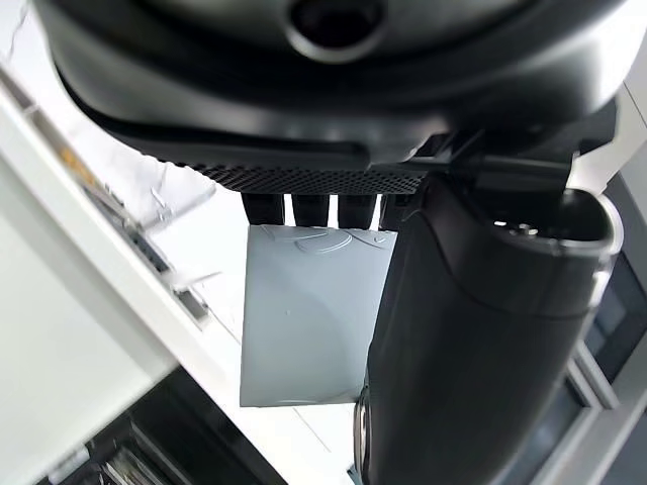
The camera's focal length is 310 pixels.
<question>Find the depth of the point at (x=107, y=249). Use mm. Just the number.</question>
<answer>430</answer>
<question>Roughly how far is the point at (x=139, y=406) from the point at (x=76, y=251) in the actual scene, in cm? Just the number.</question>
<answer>23.8</answer>
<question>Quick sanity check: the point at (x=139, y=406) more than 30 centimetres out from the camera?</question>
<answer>yes</answer>
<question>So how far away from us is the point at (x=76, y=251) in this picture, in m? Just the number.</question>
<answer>0.423</answer>
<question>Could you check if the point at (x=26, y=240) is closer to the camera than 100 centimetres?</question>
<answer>yes</answer>
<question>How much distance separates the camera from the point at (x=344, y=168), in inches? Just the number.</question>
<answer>2.5</answer>
